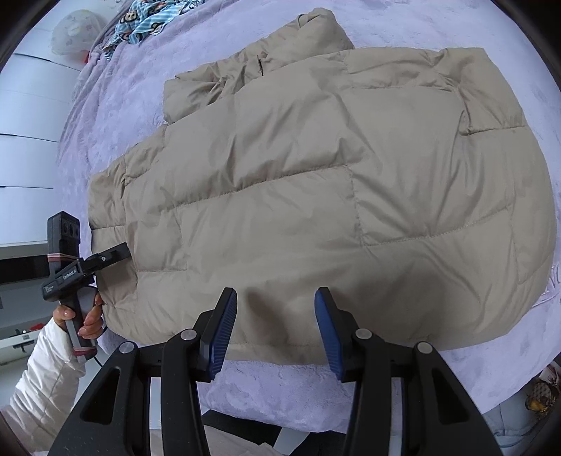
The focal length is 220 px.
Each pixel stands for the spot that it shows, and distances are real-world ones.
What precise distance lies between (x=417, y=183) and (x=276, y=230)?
101mm

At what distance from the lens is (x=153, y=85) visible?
11.58 inches

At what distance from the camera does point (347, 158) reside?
0.130m

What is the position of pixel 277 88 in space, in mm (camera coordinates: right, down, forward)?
(2, -119, 140)

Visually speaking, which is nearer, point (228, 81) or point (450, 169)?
point (450, 169)

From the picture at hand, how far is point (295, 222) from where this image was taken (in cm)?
14.4

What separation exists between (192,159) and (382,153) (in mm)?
145

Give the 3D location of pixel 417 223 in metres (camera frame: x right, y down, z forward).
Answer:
(0.094, -0.012, 0.121)

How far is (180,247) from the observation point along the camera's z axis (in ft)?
0.580

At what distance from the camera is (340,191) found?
0.136m

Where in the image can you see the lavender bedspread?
(403, 35)

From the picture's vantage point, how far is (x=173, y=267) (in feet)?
0.606

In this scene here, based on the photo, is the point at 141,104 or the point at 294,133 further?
the point at 141,104

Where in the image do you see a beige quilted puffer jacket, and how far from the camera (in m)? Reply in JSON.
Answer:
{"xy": [315, 182], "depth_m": 0.141}

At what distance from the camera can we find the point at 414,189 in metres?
0.116

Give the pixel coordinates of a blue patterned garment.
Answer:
(154, 17)

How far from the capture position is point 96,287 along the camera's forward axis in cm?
24.1

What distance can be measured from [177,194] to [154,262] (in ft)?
0.257

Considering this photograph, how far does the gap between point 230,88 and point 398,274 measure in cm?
24.2

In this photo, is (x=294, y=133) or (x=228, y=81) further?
(x=228, y=81)
